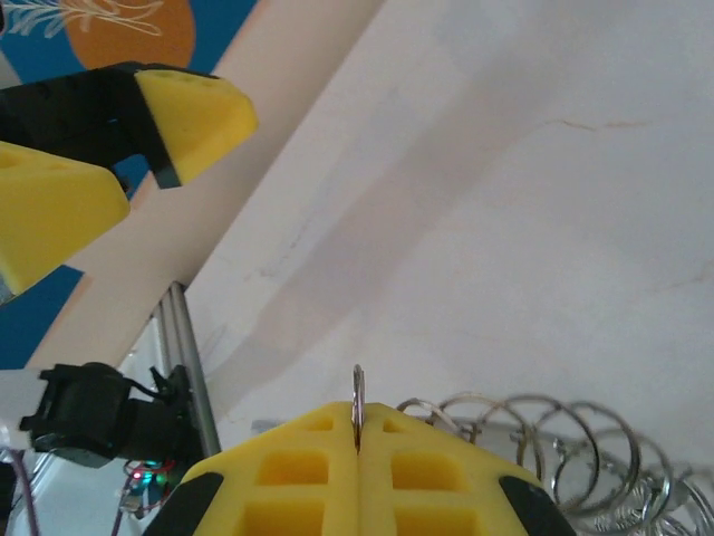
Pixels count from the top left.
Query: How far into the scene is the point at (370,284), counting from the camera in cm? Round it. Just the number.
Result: 38
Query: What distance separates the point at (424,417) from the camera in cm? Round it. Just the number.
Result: 29
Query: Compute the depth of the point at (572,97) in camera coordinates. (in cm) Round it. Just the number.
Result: 31
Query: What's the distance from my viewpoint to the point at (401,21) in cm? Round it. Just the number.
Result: 56
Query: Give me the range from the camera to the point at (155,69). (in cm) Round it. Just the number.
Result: 21
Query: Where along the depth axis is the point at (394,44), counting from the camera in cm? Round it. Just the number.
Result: 55
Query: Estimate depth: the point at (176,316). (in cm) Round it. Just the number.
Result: 67
